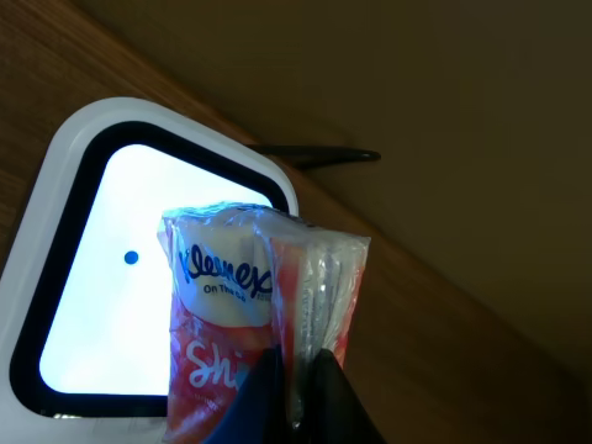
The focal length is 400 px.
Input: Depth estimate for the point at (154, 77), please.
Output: Approx. 0.229 meters
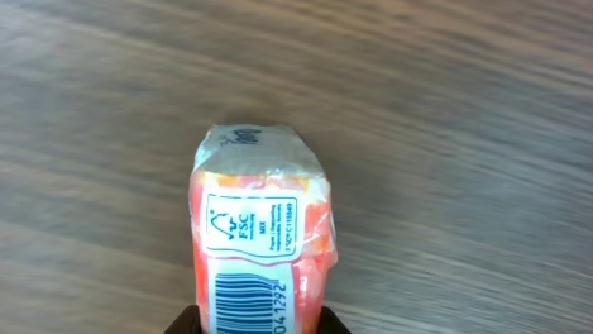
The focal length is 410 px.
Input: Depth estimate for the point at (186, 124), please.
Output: Approx. 0.117 meters
